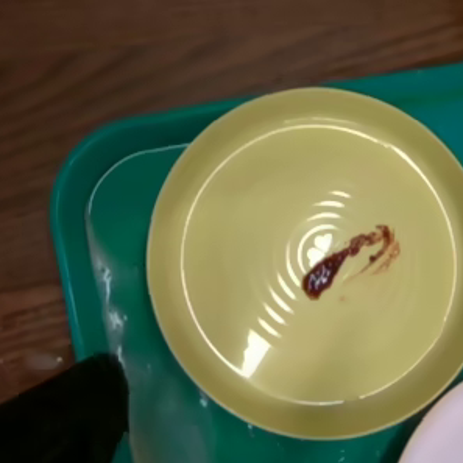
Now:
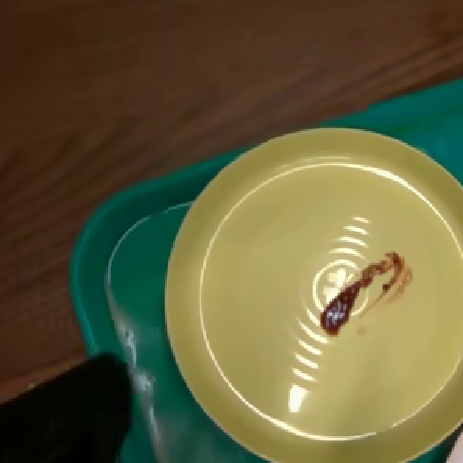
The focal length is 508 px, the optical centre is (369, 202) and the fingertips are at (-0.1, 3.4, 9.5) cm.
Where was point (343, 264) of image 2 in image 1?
[332, 229]
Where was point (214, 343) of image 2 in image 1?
[192, 293]
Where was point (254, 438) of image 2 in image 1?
[221, 390]
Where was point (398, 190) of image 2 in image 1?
[397, 164]
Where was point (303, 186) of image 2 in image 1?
[302, 144]
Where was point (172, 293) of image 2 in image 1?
[155, 237]
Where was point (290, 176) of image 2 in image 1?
[291, 133]
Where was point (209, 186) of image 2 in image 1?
[206, 131]
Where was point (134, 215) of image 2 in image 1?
[125, 149]
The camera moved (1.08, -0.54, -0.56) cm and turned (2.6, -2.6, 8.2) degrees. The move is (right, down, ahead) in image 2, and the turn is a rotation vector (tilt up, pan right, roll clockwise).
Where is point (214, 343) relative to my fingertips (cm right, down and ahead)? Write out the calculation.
Match in image 1: (192, 293)
Lens distortion: small
With the camera's turn undone = (192, 293) rotated by (-2.6, 2.6, -8.2) degrees = (232, 338)
Shift in x = 232 - 214 = 18 px
Pixels from centre = 232 - 369 = -137 px
Depth = (focal length * move right - pixels from centre * move ahead) / shift = (508 * 1.08 - (-137) * (-0.56)) / 18 = (548.64 - 76.72) / 18 = 471.92 / 18 = 26.2 cm
Right of the camera = (x - centre x) * depth / focal length = (214 - 369) * 26.2 / 508 = -8.0 cm
Down from the camera = (y - centre y) * depth / focal length = (343 - 202) * 26.2 / 508 = 7.3 cm
Offset = (right, down, depth) - fingertips = (-8.0, 7.3, 26.2) - (-0.1, 3.4, 9.5) = (-7.9, 3.9, 16.7) cm
If I closed now, would that point be between the fingertips? no
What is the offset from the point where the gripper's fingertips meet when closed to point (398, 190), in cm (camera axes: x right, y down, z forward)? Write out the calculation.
Match in image 1: (397, 164)
Lens distortion: small
With the camera's turn undone = (397, 164) rotated by (-2.6, 2.6, -8.2) degrees = (416, 182)
Shift in x = 416 - 398 = 18 px
Pixels from centre = 416 - 369 = 47 px
Depth = (focal length * move right - pixels from centre * move ahead) / shift = (508 * 1.08 - 47 * (-0.56)) / 18 = (548.64 - (-26.32)) / 18 = 574.96 / 18 = 31.9 cm
Right of the camera = (x - centre x) * depth / focal length = (398 - 369) * 31.9 / 508 = 1.8 cm
Down from the camera = (y - centre y) * depth / focal length = (190 - 202) * 31.9 / 508 = -0.8 cm
Offset = (right, down, depth) - fingertips = (1.8, -0.8, 31.9) - (-0.1, 3.4, 9.5) = (1.9, -4.2, 22.4) cm
If I closed now, would that point be between the fingertips? no
